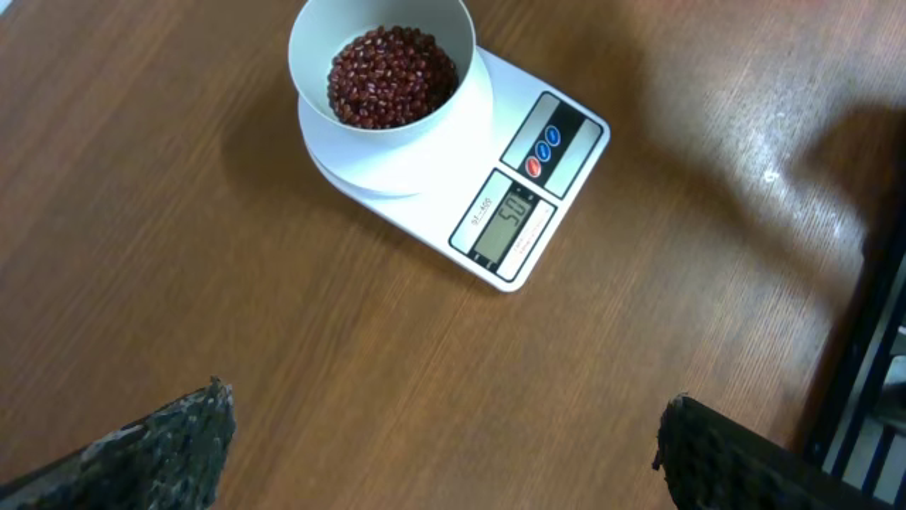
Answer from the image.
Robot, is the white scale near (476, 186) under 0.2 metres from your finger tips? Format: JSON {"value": false}
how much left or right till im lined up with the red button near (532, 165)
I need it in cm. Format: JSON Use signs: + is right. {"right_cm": 5.9}
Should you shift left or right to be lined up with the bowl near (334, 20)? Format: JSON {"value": "left"}
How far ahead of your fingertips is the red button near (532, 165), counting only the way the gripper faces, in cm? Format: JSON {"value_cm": 26.8}
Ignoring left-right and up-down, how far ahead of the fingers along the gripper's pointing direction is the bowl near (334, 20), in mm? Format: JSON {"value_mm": 288}
